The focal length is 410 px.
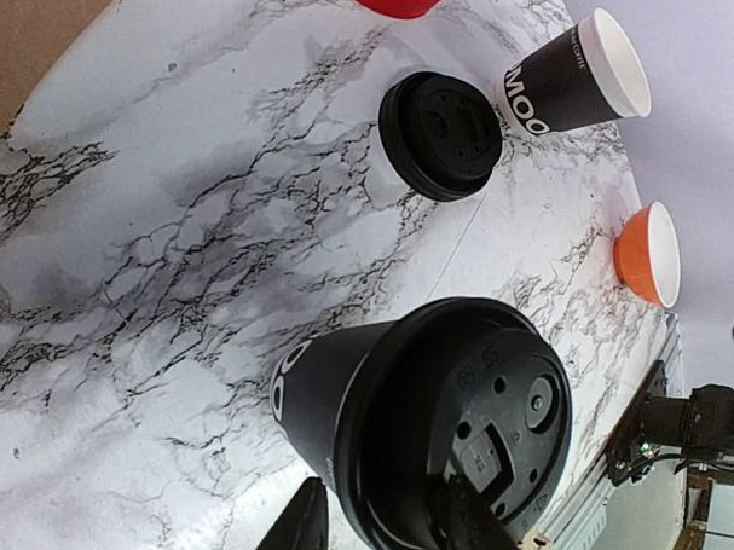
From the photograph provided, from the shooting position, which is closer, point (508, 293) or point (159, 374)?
point (159, 374)

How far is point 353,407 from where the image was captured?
0.097 metres

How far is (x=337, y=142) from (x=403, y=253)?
0.248 ft

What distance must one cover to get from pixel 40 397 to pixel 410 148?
23.1cm

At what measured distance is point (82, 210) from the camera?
0.152 m

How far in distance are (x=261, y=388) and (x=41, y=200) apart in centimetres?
13.9

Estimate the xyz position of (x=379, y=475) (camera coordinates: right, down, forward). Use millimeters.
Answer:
(3, 49, 93)

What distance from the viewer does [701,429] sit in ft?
1.057

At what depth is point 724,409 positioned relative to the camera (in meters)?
0.310

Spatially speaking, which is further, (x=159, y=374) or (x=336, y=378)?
(x=159, y=374)

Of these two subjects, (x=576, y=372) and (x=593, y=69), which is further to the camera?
(x=576, y=372)

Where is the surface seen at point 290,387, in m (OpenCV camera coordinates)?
(-0.031, 0.045, 0.158)

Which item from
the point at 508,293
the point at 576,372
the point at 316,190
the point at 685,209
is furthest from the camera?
the point at 685,209

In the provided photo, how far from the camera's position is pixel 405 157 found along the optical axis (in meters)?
0.234

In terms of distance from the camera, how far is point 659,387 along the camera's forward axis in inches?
17.72

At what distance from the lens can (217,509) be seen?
16.9cm

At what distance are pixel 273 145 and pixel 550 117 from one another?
212mm

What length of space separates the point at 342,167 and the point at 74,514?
229 mm

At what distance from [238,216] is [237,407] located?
92 millimetres

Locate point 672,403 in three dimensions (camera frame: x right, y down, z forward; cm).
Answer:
(37.2, 15.6, 38.3)

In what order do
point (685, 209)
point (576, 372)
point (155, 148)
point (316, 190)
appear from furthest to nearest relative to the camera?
1. point (685, 209)
2. point (576, 372)
3. point (316, 190)
4. point (155, 148)

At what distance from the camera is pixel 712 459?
11.67 inches

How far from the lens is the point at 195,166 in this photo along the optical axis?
182 millimetres
